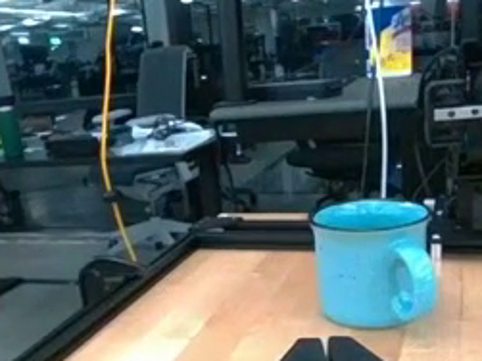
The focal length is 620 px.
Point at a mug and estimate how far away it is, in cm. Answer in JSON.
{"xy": [373, 260], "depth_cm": 52.2}
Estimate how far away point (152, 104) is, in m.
3.146
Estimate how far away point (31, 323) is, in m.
2.649
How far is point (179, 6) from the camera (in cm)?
340.3
